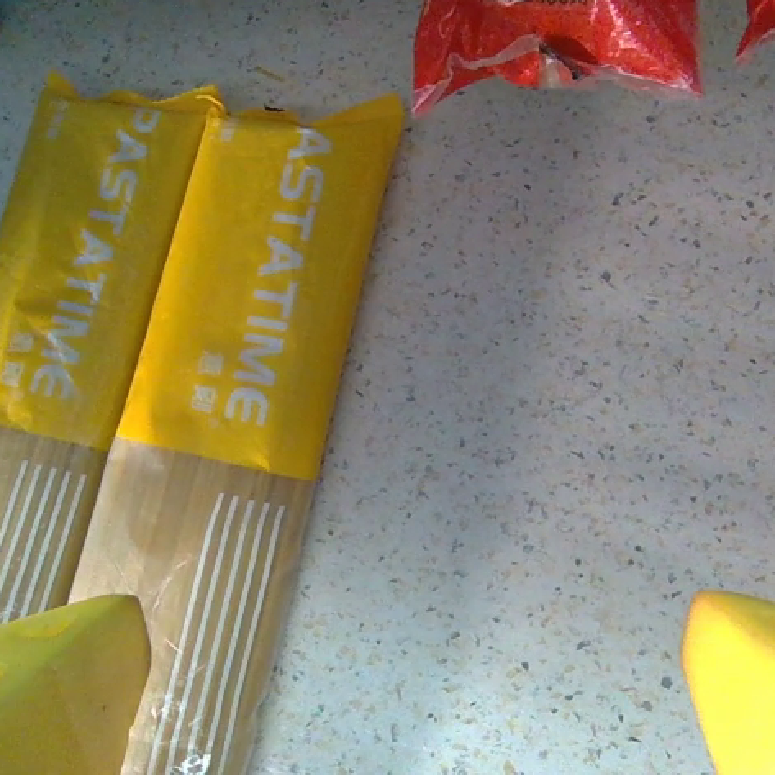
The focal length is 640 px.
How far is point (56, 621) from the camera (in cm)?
8.0
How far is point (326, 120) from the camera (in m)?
0.25
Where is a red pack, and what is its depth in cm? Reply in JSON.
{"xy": [523, 36], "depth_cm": 17.8}
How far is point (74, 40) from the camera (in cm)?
31.5
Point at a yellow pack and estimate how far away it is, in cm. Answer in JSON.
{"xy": [235, 380], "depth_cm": 23.1}
